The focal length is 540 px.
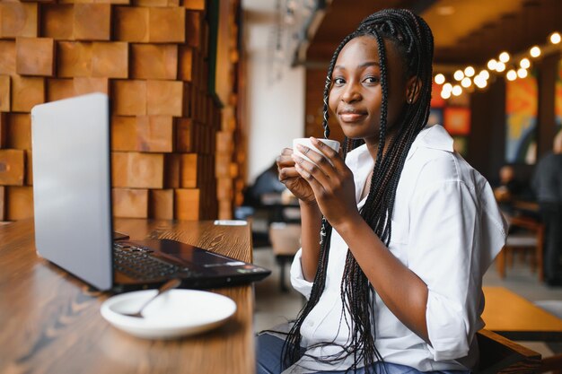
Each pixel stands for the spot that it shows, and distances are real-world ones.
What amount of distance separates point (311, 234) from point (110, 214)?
2.63 feet

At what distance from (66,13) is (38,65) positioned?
0.73 ft

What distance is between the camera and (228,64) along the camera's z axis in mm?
3668

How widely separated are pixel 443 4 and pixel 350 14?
1.41 m

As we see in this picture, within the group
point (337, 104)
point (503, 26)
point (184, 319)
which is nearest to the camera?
point (184, 319)

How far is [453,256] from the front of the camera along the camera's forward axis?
3.29 feet

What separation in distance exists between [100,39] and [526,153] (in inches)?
406

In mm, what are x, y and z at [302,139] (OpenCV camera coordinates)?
(43, -94, 1059)

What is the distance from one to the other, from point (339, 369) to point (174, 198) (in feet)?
3.90

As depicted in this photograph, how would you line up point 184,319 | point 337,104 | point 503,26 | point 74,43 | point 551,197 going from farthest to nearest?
point 503,26 → point 551,197 → point 74,43 → point 337,104 → point 184,319

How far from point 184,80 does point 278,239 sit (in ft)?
7.70

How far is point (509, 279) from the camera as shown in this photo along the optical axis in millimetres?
5477

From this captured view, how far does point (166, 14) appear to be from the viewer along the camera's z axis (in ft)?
6.70

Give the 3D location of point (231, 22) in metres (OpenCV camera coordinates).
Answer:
(-0.40, -1.33, 4.35)

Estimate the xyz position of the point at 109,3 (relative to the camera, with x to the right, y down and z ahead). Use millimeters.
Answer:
(-637, -685, 2006)

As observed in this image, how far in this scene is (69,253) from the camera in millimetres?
948

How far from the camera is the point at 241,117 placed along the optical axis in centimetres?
887

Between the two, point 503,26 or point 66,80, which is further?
point 503,26

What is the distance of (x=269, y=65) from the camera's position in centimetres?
1129

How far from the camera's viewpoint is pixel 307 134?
11211mm

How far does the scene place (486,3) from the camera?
288 inches

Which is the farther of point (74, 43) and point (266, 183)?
point (266, 183)

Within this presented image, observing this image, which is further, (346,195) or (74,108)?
(346,195)
